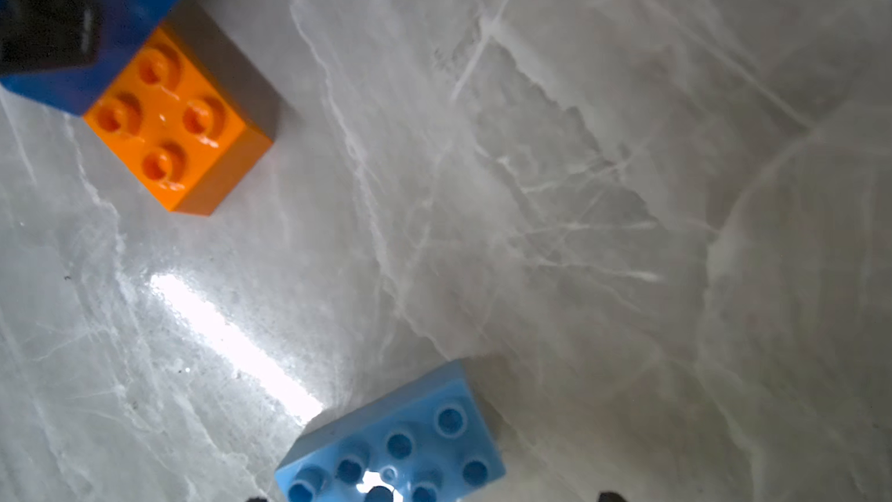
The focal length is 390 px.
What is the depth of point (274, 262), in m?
0.129
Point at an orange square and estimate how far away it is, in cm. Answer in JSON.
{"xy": [166, 119], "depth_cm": 10.6}
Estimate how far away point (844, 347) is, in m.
0.129
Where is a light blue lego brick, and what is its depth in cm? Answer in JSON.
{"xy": [386, 465], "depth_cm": 11.4}
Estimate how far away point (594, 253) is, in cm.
12.7
